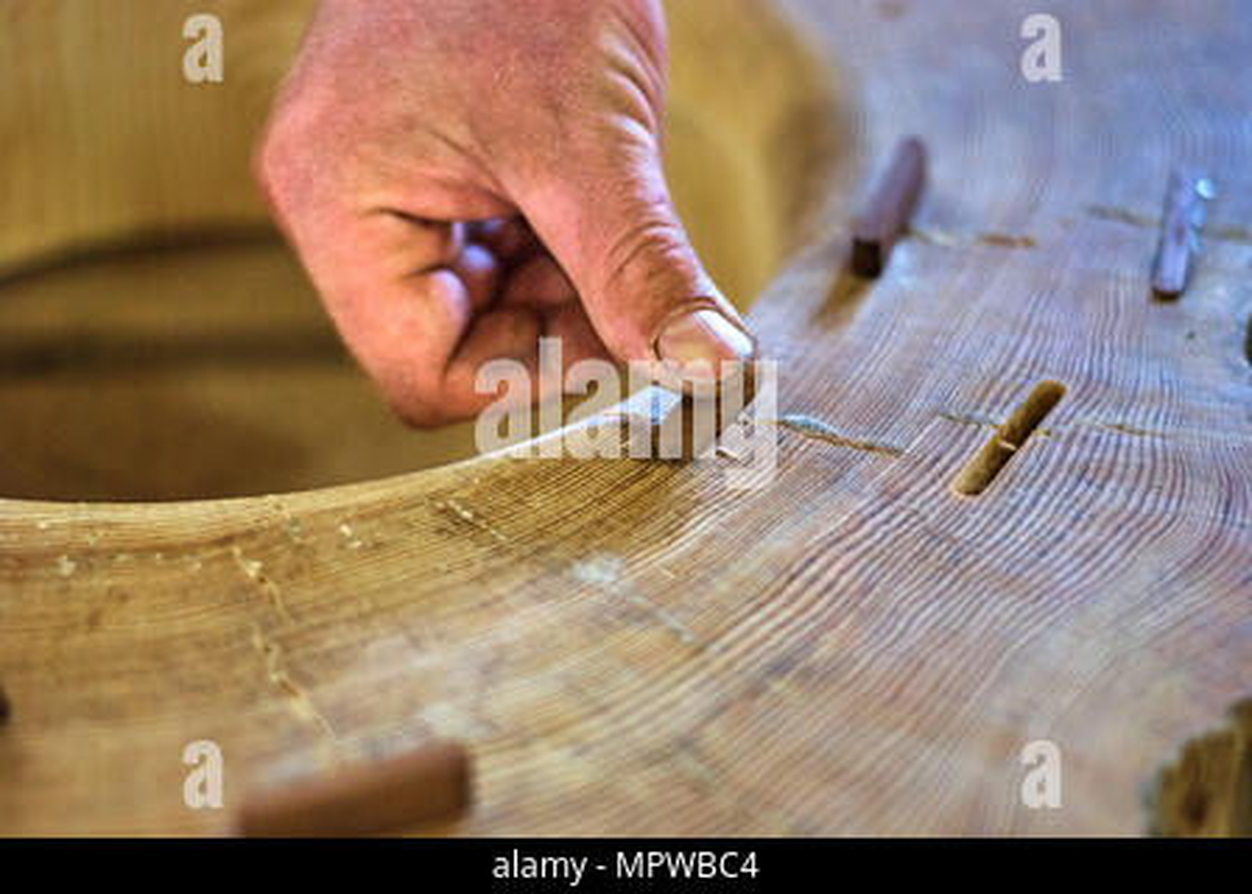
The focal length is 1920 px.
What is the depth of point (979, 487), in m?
0.323
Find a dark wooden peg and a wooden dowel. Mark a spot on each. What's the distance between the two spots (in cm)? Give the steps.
Dark wooden peg: pixel (887, 208), depth ≈ 40.0 cm
Wooden dowel: pixel (364, 797), depth ≈ 25.7 cm
Difference in the image plane ≈ 13.2 cm
Depth difference = 40.0 - 25.7 = 14.3 cm
Straight-line distance = √(difference in the image plane² + depth difference²) = √(13.2² + 14.3²) = 19.5 cm
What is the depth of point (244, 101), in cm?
49.9
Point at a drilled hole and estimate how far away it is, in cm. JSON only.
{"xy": [1007, 440], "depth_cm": 33.7}
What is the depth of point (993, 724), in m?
0.276
